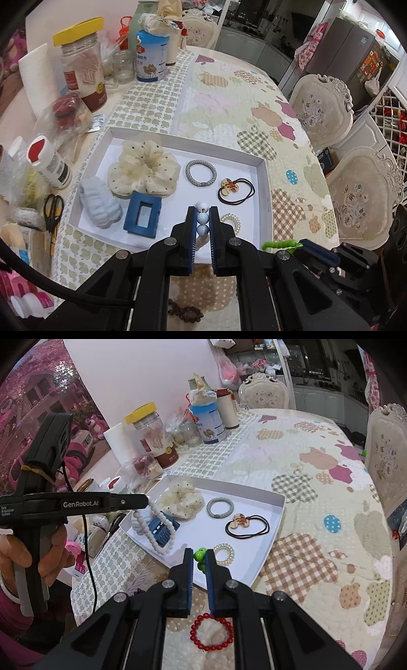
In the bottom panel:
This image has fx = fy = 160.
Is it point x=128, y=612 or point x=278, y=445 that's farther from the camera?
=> Point x=278, y=445
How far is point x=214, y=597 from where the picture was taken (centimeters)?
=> Roughly 7.0 cm
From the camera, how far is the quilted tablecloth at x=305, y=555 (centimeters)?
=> Roughly 20.2 cm
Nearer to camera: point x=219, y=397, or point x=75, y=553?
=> Point x=75, y=553
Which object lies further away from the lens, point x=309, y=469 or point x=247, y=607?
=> Point x=309, y=469
